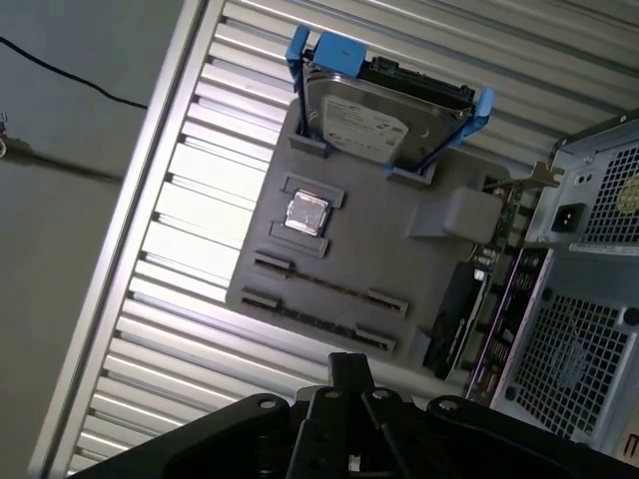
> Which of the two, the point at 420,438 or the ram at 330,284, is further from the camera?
the ram at 330,284
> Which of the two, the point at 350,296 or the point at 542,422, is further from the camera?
the point at 350,296
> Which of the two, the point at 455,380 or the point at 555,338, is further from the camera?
the point at 455,380
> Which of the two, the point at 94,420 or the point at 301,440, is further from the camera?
the point at 94,420
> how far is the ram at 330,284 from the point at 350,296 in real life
2.2 cm
